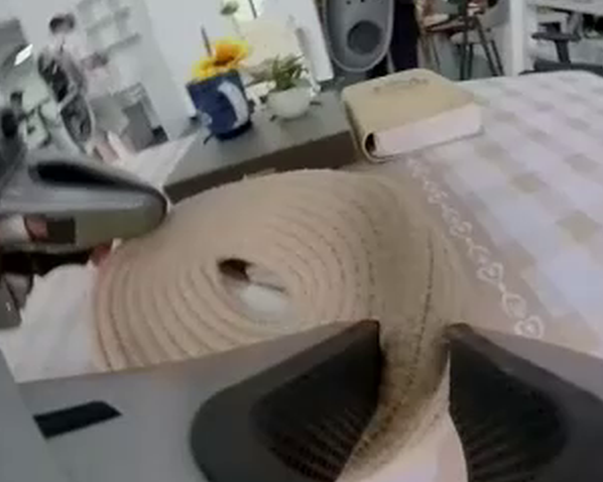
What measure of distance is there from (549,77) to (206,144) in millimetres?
606

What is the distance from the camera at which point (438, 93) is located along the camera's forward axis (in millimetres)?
342

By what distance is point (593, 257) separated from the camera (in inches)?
6.19

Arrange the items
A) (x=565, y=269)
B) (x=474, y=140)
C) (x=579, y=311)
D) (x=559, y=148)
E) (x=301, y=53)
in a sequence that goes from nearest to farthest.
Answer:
(x=579, y=311) < (x=565, y=269) < (x=559, y=148) < (x=474, y=140) < (x=301, y=53)

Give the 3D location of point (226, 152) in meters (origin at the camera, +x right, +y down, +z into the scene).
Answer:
(-0.100, -0.110, 0.400)

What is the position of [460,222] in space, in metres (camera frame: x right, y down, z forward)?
(0.132, -0.012, 0.235)

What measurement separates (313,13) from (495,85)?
10.206 ft

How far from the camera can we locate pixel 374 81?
459 millimetres

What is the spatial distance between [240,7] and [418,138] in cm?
344.6

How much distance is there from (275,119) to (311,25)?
3131mm

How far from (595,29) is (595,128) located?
2.632 meters

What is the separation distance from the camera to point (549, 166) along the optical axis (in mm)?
234

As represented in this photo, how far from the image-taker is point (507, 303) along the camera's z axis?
172mm

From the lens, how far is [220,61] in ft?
1.359

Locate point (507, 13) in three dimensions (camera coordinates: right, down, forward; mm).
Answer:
(1536, -1825, 1618)

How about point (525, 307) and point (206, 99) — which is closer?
point (525, 307)

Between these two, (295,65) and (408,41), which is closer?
(295,65)

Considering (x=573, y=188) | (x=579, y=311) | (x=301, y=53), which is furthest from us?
(x=301, y=53)

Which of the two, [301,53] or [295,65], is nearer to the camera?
[295,65]

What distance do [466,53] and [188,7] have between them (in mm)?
2942

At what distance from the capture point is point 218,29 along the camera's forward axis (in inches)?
115.96

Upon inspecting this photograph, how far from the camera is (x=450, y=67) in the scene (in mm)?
2463

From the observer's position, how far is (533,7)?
4.880ft
